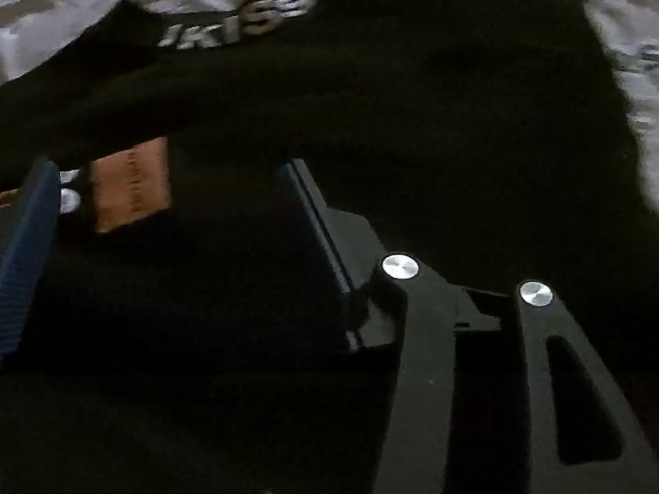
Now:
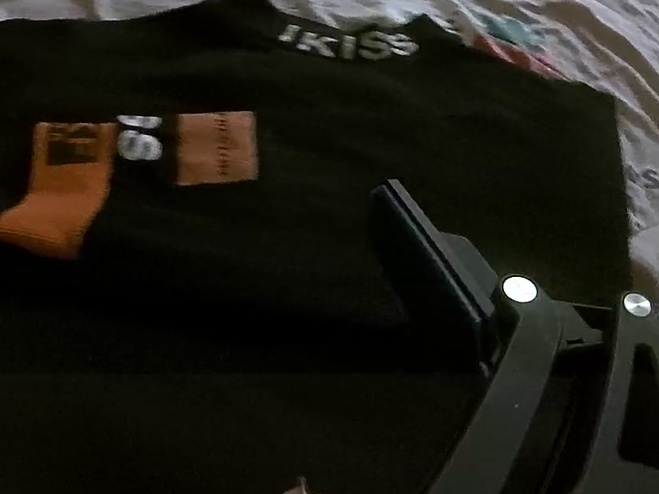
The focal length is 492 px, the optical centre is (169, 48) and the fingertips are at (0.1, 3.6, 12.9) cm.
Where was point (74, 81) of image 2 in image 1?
[5, 147]
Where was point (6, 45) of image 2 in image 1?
out of view
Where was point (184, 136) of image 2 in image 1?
[98, 181]
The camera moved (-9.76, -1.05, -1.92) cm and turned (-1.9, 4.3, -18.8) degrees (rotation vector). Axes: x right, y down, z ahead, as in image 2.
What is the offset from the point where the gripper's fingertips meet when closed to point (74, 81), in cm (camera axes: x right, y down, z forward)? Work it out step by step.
Match in image 1: (5, 147)
Lens distortion: too large to triangulate
Depth ≈ 31.4 cm
Right of the camera = (x - centre x) * depth / focal length = (74 - 169) * 31.4 / 492 = -6.1 cm
Down from the camera = (y - centre y) * depth / focal length = (81 - 48) * 31.4 / 492 = 2.1 cm
Offset = (right, down, depth) - fingertips = (-6.1, 2.1, 31.4) - (0.1, 3.6, 12.9) = (-6.2, -1.5, 18.5) cm
Is that point where the fingertips would close? no
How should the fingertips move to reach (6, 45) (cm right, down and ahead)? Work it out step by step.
Match in image 1: out of view, so can't triangulate
Depth ≈ 33.8 cm
Right of the camera ≈ -11.6 cm
Down from the camera ≈ -0.2 cm
Offset = (right, down, depth) - fingertips = (-11.6, -0.2, 33.8) - (0.1, 3.6, 12.9) = (-11.7, -3.8, 20.9) cm
Is that point where the fingertips would close? no
